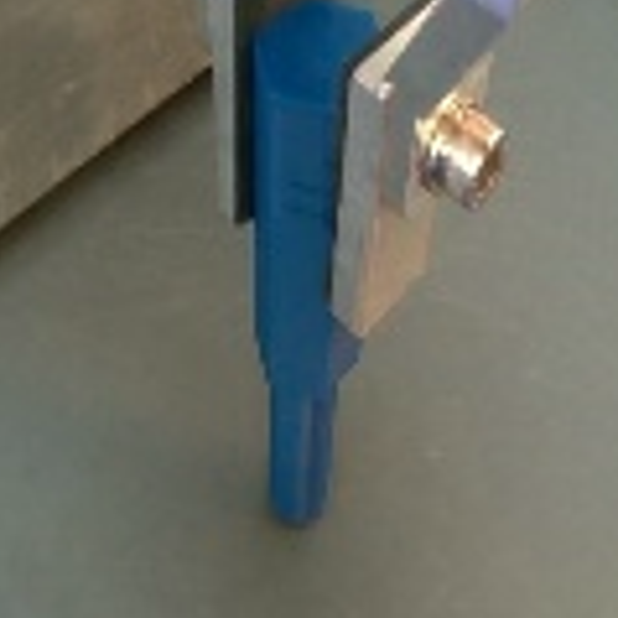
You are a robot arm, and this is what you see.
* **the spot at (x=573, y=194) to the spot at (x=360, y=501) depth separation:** 5.9 cm
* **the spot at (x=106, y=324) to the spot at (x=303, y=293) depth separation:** 6.8 cm
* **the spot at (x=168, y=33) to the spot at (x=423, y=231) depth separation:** 11.1 cm
